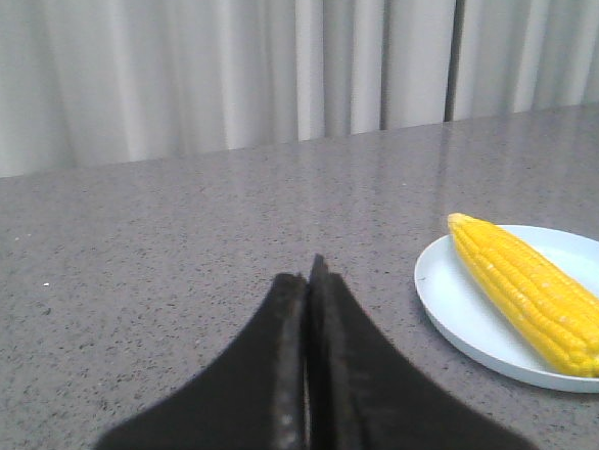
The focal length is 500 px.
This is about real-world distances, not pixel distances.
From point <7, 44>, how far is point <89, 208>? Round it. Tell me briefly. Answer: Straight-line distance, point <7, 44> to point <89, 208>: 9 inches.
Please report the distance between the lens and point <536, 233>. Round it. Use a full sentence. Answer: Judging by eye, point <536, 233> is 17 inches from the camera.
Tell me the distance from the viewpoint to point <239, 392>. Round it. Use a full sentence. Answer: The z-distance from the camera to point <239, 392> is 3 inches.
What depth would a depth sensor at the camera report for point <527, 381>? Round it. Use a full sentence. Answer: Seen from the camera, point <527, 381> lies at a depth of 12 inches.
